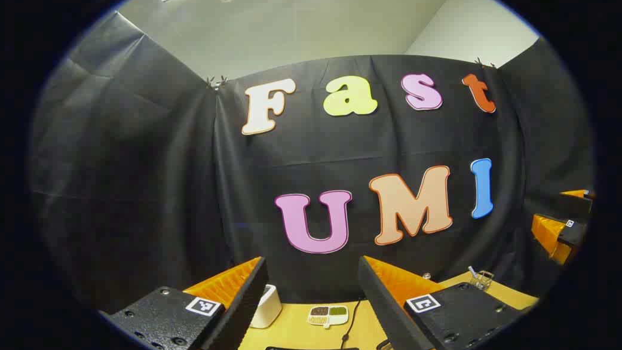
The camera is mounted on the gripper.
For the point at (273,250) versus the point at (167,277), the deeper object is the point at (273,250).
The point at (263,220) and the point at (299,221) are 152 millimetres apart.
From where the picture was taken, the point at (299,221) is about 727 millimetres away.
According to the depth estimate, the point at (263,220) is 756 millimetres from the camera.
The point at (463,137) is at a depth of 604 millimetres.
